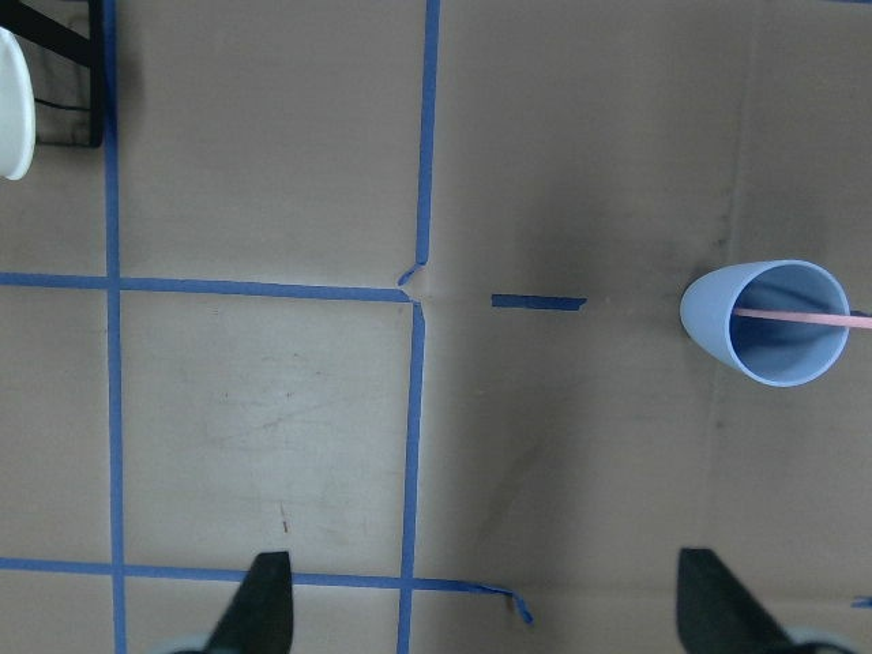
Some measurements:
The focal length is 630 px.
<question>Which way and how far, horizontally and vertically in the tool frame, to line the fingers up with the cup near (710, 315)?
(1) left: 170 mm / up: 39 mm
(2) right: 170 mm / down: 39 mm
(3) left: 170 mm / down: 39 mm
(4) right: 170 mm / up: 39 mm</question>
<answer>(4)</answer>
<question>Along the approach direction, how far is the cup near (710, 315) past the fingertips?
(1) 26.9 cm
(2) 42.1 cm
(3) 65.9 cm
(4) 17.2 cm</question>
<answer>(1)</answer>
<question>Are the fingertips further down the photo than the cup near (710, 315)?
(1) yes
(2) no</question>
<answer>(1)</answer>
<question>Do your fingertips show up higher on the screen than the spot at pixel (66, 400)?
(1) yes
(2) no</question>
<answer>(2)</answer>
